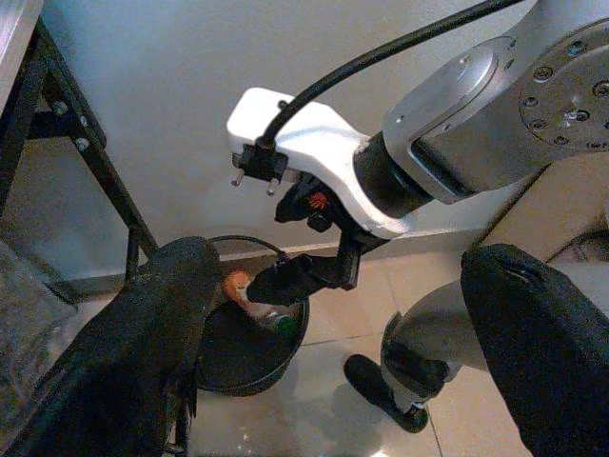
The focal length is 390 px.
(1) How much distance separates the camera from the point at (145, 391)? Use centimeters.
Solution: 6.5 cm.
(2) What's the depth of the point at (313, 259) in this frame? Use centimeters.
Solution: 25.4 cm.
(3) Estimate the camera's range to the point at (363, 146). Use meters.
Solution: 0.198 m.
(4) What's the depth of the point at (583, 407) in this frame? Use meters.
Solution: 0.061 m.
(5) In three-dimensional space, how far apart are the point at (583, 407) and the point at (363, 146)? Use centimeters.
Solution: 15.4 cm.
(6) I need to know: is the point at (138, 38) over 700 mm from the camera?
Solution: No.
